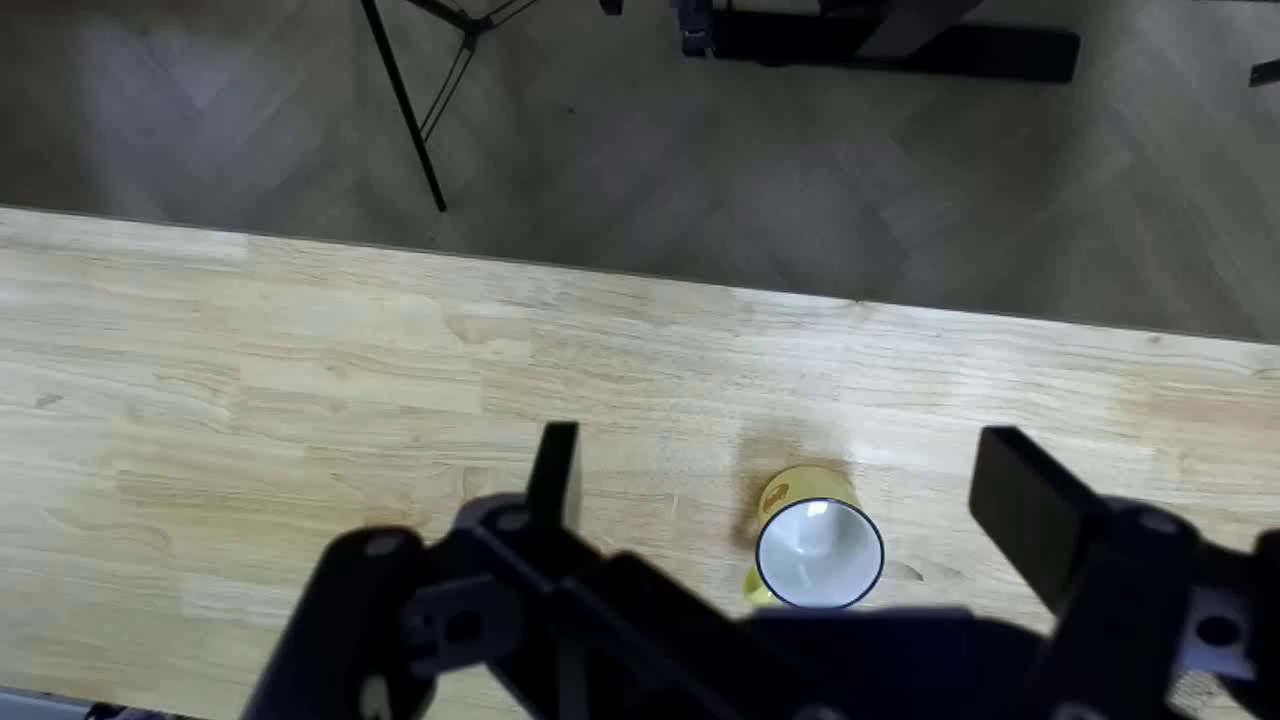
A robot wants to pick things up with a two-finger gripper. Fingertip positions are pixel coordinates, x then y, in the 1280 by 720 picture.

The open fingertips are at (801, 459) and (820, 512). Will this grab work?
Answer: Yes

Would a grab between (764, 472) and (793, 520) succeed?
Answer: Yes

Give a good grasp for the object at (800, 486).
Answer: [[793, 461], [815, 510]]

